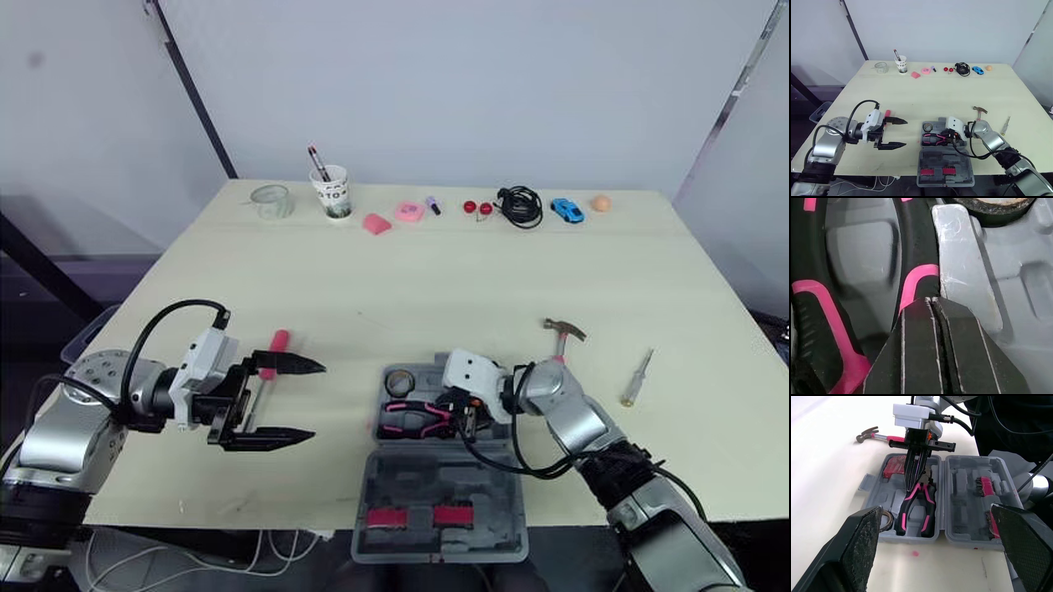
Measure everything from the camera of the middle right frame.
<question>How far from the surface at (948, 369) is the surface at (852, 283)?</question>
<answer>5.7 centimetres</answer>
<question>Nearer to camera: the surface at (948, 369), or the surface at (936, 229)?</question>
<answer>the surface at (948, 369)</answer>
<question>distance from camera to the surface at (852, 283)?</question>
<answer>11.0 centimetres</answer>
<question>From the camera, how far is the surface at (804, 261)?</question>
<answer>10.2 centimetres</answer>
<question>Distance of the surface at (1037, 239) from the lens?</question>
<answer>12.3 centimetres</answer>
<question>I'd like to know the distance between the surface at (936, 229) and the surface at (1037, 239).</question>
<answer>3.9 centimetres</answer>
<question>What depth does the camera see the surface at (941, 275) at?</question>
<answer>10.5 centimetres</answer>
